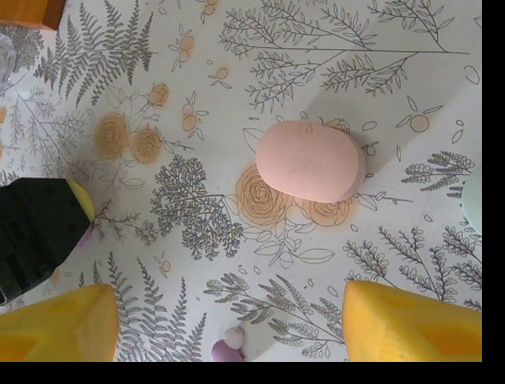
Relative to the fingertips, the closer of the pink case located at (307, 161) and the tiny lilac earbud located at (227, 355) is the pink case.
